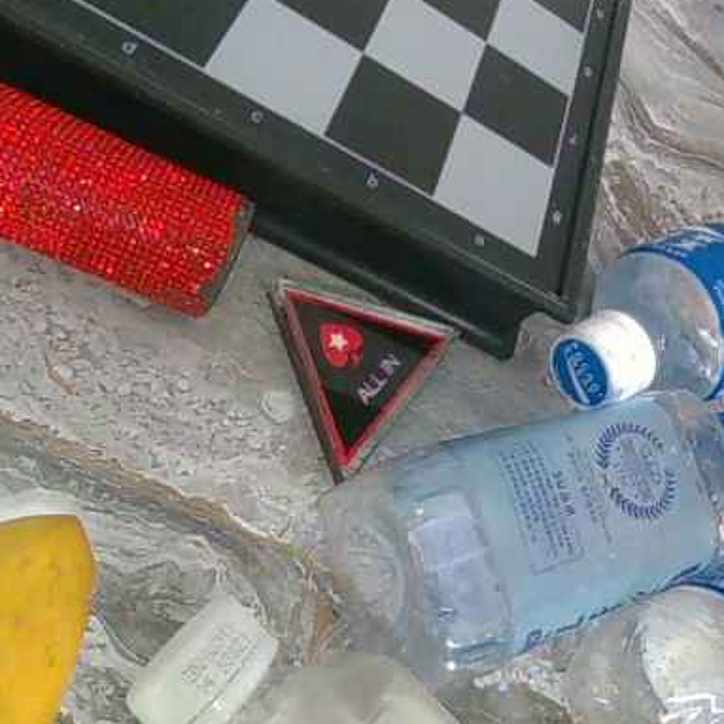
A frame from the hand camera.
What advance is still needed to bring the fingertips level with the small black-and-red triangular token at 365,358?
13.8 cm from the fingertips.
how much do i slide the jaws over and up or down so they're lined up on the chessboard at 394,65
Slide 2.2 cm left and 2.7 cm up.
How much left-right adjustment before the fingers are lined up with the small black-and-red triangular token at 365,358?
Best guess: 3.0 cm left.
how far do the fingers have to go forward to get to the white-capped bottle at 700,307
15.6 cm in the pointing direction.
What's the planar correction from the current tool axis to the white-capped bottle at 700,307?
Go 8.3 cm right and 4.7 cm down.
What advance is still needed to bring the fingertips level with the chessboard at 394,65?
19.2 cm from the fingertips.
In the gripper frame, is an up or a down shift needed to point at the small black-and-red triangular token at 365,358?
You'd move down.
